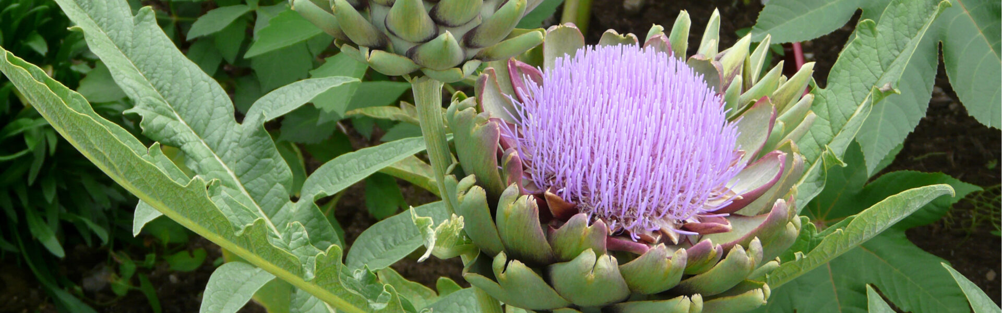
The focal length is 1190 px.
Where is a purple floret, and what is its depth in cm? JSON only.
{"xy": [627, 137], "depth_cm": 44.1}
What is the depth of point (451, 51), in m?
0.41
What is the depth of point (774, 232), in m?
0.42
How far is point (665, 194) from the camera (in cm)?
44.2
